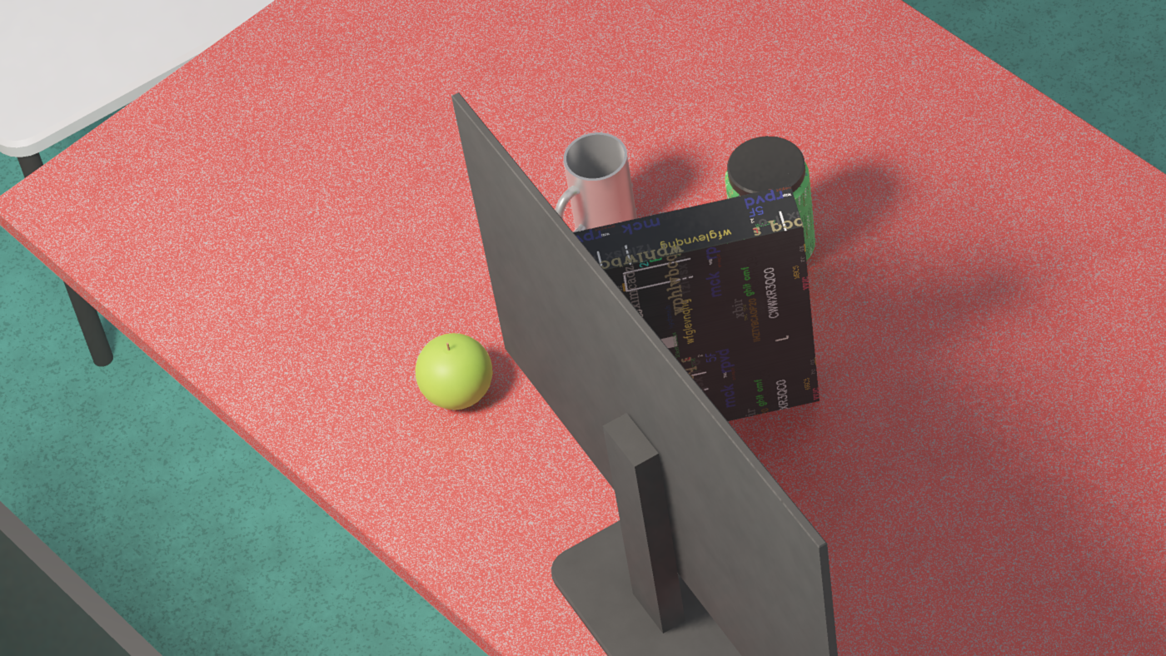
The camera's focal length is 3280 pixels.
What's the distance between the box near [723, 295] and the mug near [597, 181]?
A string stretched from the box near [723, 295] to the mug near [597, 181] would measure 0.28m.
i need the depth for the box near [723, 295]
The depth of the box near [723, 295] is 3.11m.
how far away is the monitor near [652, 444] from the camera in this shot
From where the picture was taken, the monitor near [652, 444] is about 2.91m away.
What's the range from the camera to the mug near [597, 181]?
Looking through the camera, the mug near [597, 181] is about 3.33m away.
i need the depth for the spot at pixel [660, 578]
The depth of the spot at pixel [660, 578] is 3.03m.
